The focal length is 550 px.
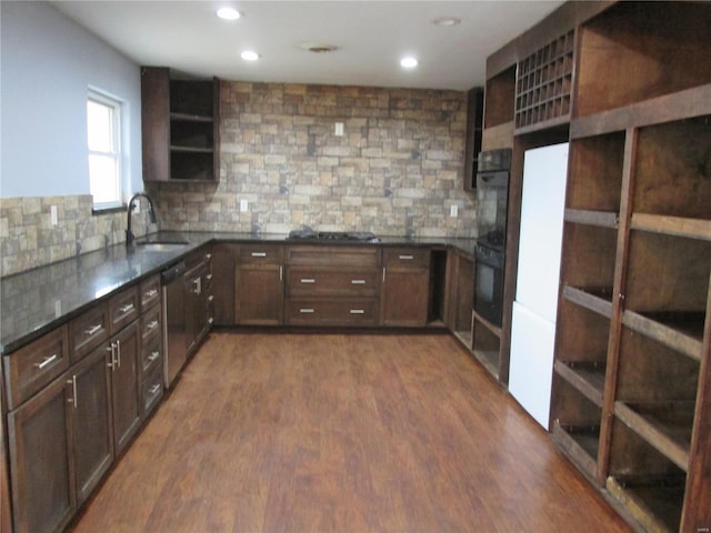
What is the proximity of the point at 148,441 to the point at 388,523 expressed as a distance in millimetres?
1406

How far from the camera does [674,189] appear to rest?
2334 mm

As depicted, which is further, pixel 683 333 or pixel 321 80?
pixel 321 80

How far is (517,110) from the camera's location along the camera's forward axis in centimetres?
353

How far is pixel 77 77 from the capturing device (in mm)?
3498

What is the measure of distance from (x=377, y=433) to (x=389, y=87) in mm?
3620

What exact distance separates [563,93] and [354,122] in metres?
2.85

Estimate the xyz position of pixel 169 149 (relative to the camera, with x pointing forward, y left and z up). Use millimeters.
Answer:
(4941, 1670, 1052)

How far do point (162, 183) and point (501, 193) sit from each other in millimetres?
3375

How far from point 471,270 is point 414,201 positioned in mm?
1125

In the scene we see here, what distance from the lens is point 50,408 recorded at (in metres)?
1.94

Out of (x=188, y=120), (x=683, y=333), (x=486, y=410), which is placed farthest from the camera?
(x=188, y=120)

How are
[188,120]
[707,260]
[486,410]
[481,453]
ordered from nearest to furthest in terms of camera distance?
[707,260]
[481,453]
[486,410]
[188,120]

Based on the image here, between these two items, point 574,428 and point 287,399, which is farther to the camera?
point 287,399

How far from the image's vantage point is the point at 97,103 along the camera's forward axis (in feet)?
13.6

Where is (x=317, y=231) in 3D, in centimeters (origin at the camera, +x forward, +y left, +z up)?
(557, 39, 35)

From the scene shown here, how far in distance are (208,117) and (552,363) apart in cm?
389

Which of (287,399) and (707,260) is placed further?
(287,399)

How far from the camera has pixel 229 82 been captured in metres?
5.35

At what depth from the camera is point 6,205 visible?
272 centimetres

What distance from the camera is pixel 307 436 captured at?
303 cm

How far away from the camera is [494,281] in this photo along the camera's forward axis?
12.8 ft

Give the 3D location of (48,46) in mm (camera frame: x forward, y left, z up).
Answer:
(3117, 1739, 1249)
